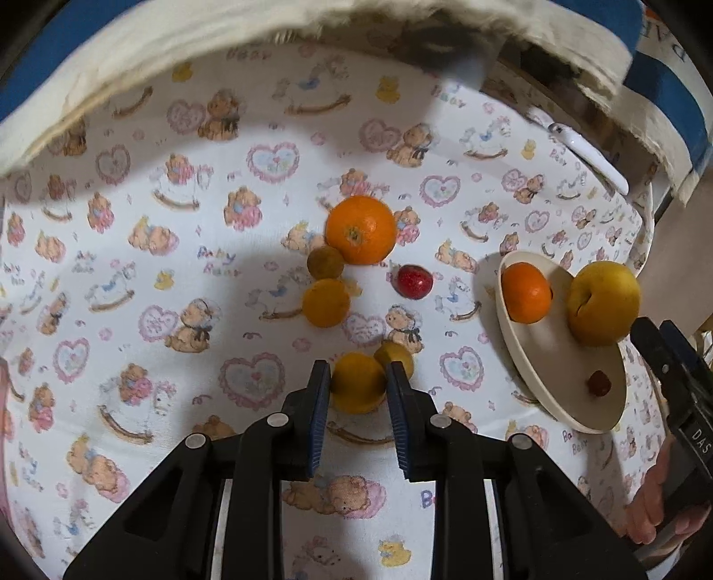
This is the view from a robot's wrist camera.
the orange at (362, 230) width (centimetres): 4.9
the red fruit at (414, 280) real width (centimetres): 2.7
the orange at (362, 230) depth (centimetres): 17.5
